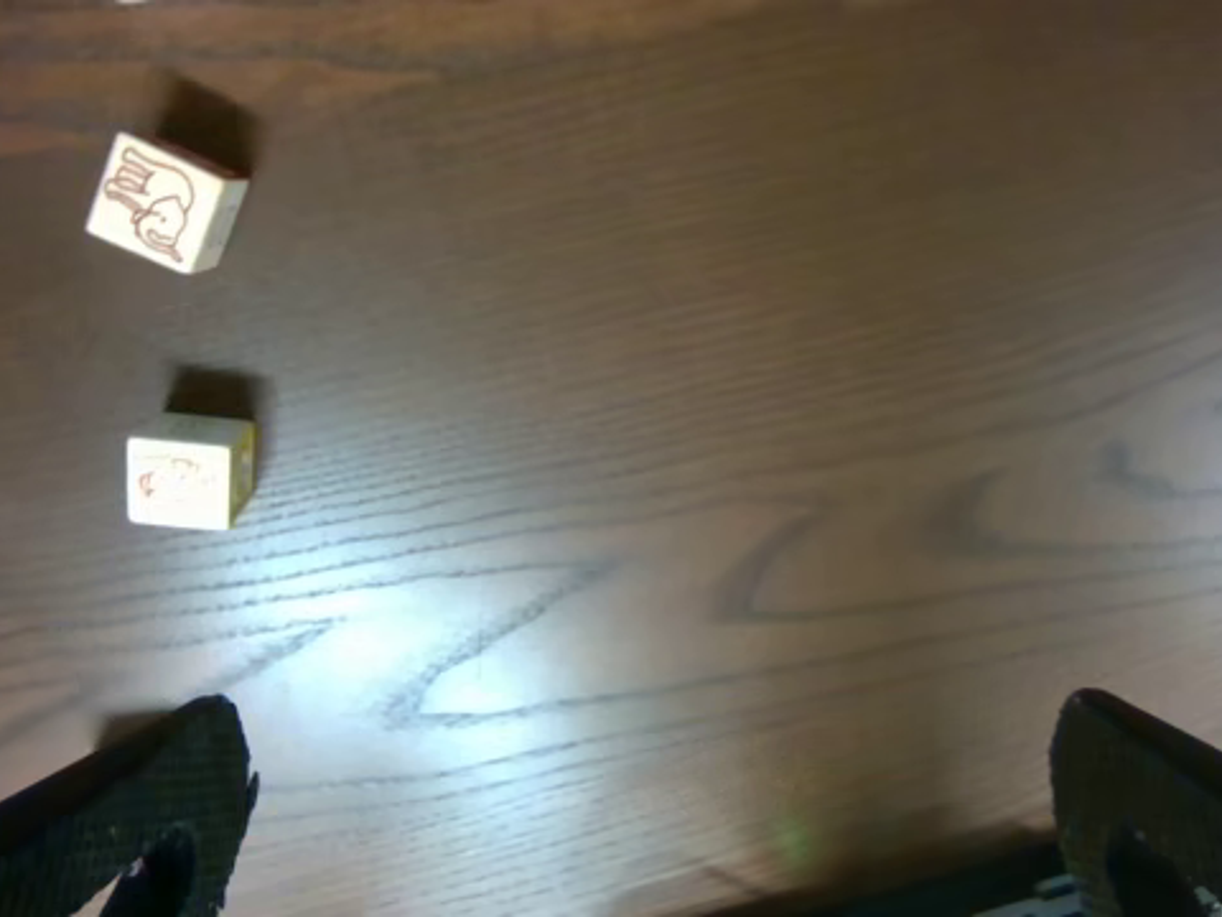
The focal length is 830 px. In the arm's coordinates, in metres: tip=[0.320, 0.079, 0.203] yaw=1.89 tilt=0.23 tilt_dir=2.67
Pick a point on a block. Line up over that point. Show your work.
Block: pixel (166, 205)
Where the gripper would land: (539, 396)
Error right in the image ≈ -0.107 m
Error up in the image ≈ 0.066 m
Image right, in the arm's axes = (cos(yaw), sin(yaw)) = (cos(1.89), sin(1.89)) = (-0.314, 0.949)
Image up, in the arm's axes = (-sin(yaw), cos(yaw)) = (-0.949, -0.314)
Move = error right · image right + error up · image up = -0.107 · (-0.314, 0.949) + 0.066 · (-0.949, -0.314) = (-0.029, -0.122) m
New position = tip + move = (0.320, 0.079) + (-0.029, -0.122) = (0.291, -0.043) m
Distance to move = √((-0.029)² + (-0.122)²) = 0.125 m
Lined up before the move (within 0.02 m)? 0.125 ≥ 0.02, so no
